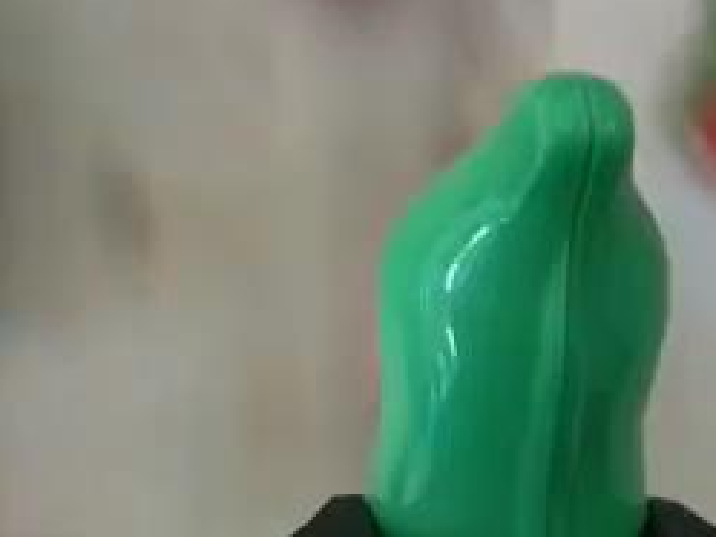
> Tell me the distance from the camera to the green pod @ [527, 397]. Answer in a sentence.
From the viewpoint of this photo, the green pod @ [527, 397] is 9.4 centimeters away.
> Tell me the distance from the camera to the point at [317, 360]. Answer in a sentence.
From the viewpoint of this photo, the point at [317, 360] is 19.7 centimeters away.
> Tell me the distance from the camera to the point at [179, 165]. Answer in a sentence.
From the viewpoint of this photo, the point at [179, 165] is 20.6 centimeters away.
